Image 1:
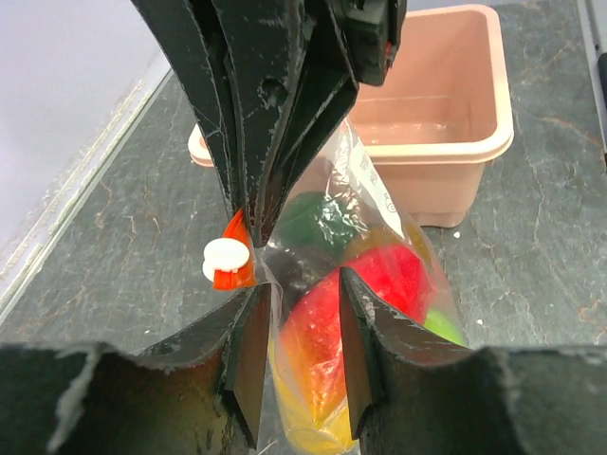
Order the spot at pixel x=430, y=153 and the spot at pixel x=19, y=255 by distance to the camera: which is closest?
The spot at pixel x=430, y=153
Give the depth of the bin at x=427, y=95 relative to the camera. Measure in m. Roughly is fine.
0.46 m
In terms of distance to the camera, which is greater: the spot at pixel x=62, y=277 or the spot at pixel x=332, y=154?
The spot at pixel x=62, y=277
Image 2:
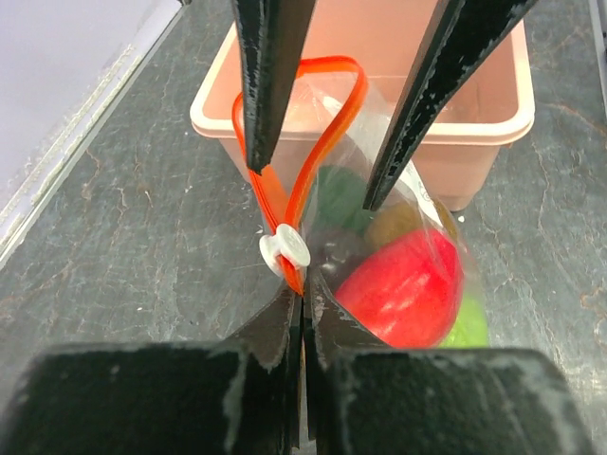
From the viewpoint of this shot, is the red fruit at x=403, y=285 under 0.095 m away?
Nope
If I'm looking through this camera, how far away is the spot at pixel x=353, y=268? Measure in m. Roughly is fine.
0.21 m
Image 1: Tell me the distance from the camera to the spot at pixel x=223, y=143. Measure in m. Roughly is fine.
0.12 m
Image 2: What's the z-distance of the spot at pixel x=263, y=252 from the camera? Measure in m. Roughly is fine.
0.12 m
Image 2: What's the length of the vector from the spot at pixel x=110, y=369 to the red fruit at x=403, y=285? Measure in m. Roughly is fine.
0.19 m
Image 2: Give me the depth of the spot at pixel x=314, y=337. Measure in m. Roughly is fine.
0.08 m
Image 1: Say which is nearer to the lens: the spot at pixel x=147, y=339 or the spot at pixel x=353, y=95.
The spot at pixel x=353, y=95
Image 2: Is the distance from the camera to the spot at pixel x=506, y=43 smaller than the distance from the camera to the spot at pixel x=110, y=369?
Nope
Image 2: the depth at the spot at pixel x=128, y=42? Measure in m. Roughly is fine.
0.68 m
